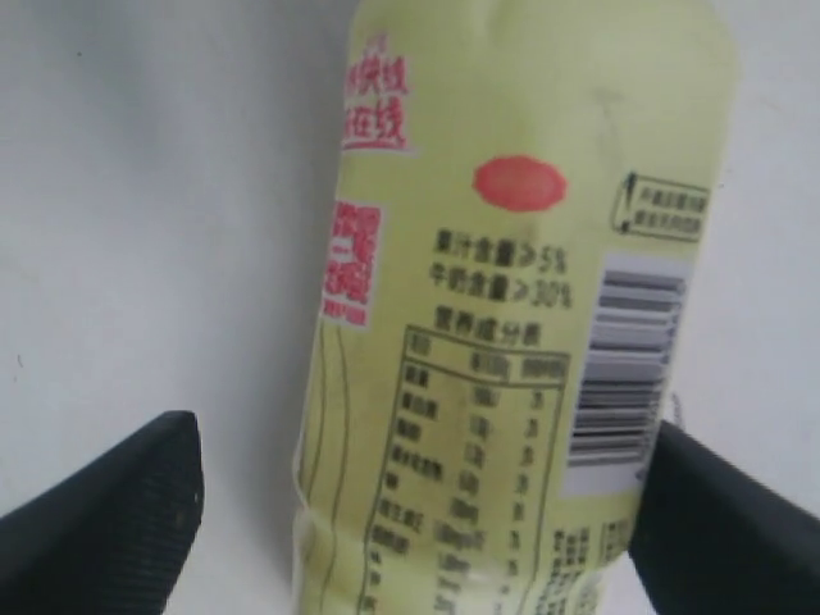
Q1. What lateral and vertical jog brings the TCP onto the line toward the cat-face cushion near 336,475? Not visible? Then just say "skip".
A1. skip

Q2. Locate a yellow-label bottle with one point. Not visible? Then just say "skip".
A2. 513,320

